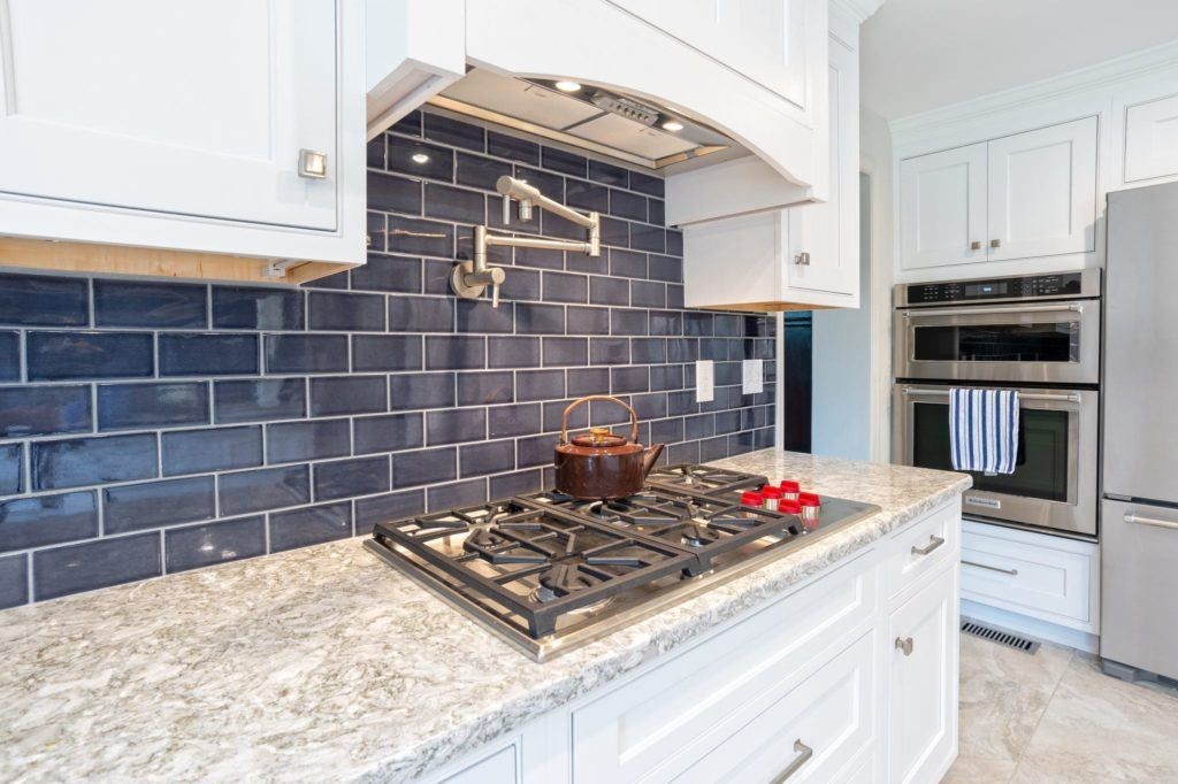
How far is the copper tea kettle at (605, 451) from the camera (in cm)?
126.4
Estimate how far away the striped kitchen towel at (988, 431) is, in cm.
263.7
